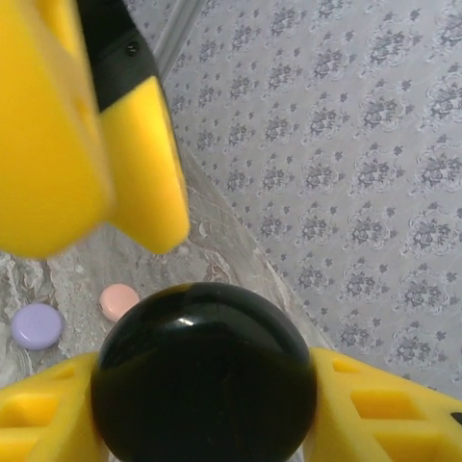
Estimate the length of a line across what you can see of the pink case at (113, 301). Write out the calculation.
True size: about 4.6 cm
Edges: (102, 312), (130, 287)
Size in pixels = sqrt((130 - 102)^2 + (312 - 287)^2) = 38 px
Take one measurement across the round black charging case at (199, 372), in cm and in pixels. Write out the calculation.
True size: about 4.7 cm
Edges: (91, 372), (314, 372)
Size in pixels = 314 - 91 = 223 px
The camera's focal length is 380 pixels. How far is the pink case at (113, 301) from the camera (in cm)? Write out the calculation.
Distance = focal length * true size / size in pixels = 380 * 4.6 / 38 = 46.0 cm
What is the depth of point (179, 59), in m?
0.80
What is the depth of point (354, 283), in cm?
59.6
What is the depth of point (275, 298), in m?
0.62
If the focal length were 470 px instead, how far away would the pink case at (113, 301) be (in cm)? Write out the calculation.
Distance = focal length * true size / size in pixels = 470 * 4.6 / 38 = 56.9 cm
